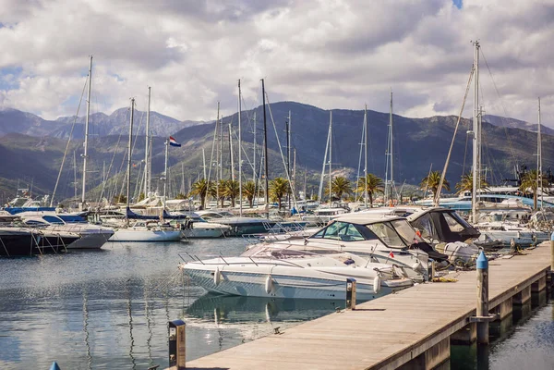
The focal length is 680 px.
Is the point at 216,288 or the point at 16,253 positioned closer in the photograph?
the point at 216,288

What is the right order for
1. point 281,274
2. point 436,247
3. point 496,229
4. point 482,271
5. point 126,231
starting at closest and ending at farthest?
point 482,271 → point 281,274 → point 436,247 → point 496,229 → point 126,231

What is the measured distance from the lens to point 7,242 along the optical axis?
52.1 meters

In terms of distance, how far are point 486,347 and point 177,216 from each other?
59.8 meters

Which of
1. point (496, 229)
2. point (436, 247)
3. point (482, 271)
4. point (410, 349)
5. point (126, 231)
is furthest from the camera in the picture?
point (126, 231)

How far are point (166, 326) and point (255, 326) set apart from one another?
3.00 metres

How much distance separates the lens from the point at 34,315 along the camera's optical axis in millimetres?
25312

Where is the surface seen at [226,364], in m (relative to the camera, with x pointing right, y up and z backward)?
(-0.87, -3.09, -11.76)

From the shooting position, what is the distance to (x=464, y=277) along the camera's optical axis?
25.3 m

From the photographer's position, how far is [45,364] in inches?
697

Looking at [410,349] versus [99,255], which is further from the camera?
[99,255]

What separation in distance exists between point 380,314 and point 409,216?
17825 mm

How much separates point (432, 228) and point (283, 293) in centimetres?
1236

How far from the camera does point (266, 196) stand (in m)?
75.1

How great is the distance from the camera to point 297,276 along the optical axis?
25688 mm

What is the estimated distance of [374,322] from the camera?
51.9ft

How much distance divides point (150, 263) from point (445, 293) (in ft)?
95.6

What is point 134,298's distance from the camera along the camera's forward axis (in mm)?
29656

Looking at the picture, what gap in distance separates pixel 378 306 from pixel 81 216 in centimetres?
5543

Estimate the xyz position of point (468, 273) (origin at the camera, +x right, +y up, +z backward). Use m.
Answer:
(7.48, -3.44, -26.66)

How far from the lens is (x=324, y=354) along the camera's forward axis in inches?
496

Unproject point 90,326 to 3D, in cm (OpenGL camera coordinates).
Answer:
(-626, -477, -2297)
